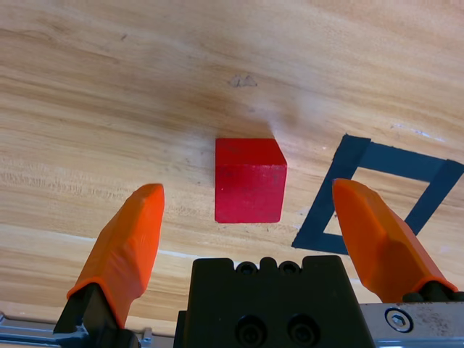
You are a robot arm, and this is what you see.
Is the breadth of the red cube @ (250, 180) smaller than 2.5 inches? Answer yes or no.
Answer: yes
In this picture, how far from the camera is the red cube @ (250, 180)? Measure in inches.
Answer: 6.3
